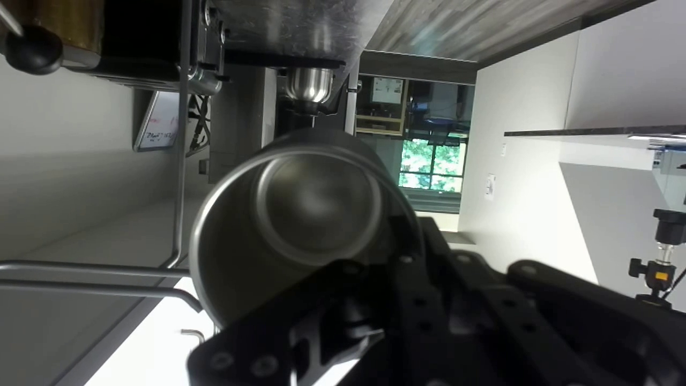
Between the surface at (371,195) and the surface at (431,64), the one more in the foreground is the surface at (371,195).
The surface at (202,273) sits 16.2 cm from the camera.
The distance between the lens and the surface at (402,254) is 13.1 cm.
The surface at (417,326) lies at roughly 8.8 cm from the camera.
